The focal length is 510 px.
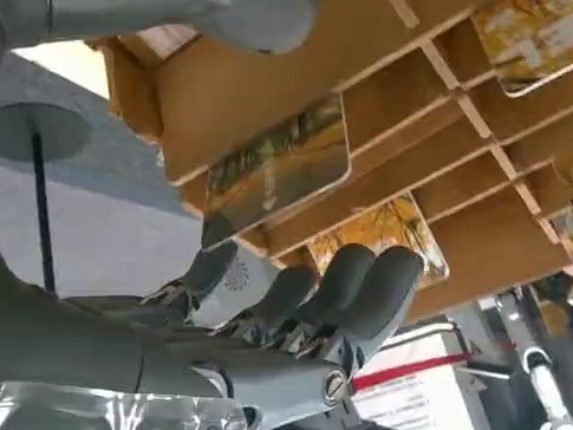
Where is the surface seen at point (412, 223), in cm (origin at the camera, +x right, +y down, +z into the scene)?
(5.4, 0.4, 21.6)

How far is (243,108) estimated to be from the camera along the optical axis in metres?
0.17

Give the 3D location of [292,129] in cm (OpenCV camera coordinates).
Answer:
(0.2, -2.7, 16.5)

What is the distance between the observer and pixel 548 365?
1.97 m

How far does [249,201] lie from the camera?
15.9 cm

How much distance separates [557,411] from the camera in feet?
6.39

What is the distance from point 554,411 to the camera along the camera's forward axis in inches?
76.76

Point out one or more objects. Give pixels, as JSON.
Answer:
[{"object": "card", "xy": [278, 168]}]

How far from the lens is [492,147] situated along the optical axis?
18.1 centimetres

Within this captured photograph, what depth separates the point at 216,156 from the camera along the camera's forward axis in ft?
0.58

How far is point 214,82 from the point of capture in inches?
7.31
